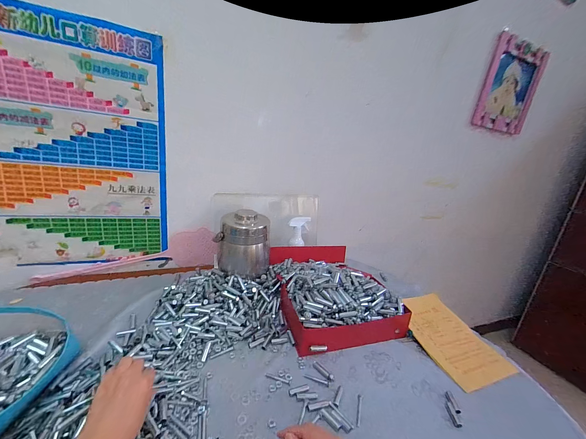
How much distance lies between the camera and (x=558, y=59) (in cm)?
103.5

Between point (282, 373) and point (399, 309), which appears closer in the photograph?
point (282, 373)

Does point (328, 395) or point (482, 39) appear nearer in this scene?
point (328, 395)

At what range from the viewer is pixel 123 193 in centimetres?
73.9

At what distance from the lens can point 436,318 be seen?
711 millimetres

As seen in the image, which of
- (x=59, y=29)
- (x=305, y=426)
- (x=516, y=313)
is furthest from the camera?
(x=516, y=313)

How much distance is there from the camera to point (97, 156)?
0.691 meters

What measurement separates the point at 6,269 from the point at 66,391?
534 millimetres

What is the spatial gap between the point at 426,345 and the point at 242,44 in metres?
1.002

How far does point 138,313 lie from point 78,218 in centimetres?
34.5

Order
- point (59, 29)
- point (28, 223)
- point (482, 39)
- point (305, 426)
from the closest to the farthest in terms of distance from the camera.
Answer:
point (305, 426), point (59, 29), point (28, 223), point (482, 39)

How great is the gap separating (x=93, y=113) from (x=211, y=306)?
0.597 m

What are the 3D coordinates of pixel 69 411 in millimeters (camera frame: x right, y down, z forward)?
(-343, 295, 381)

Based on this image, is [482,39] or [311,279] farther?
[482,39]

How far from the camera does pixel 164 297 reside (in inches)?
26.62

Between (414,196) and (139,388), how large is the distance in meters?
1.335

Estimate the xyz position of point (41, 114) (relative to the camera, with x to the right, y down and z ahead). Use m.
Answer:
(-0.629, -0.263, 0.622)

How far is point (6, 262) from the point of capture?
693mm

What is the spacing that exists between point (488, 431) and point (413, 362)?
16.2 centimetres

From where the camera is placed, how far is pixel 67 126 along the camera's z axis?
0.649 meters

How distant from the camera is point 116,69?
0.639 meters

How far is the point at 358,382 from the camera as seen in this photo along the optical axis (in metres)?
0.517

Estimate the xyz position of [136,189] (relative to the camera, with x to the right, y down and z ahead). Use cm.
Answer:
(-47.1, -9.0, 74.6)
